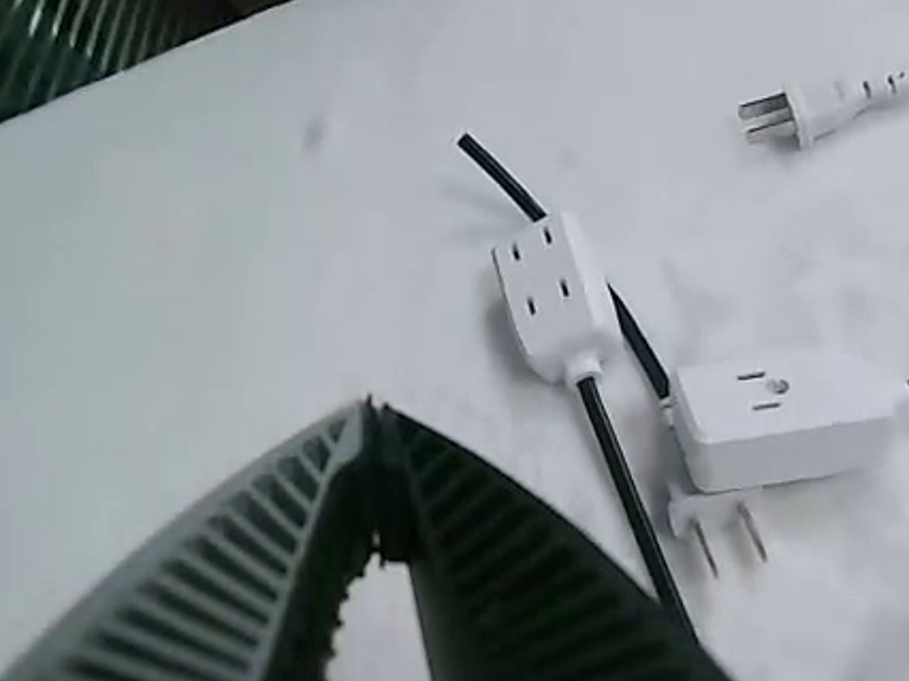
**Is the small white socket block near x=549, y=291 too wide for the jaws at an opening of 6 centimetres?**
no

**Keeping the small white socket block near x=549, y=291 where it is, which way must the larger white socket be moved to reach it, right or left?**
left

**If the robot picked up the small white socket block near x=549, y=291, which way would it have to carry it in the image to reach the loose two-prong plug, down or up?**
down

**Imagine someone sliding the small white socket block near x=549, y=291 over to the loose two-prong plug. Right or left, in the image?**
right

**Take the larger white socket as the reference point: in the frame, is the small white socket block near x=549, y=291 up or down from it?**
up

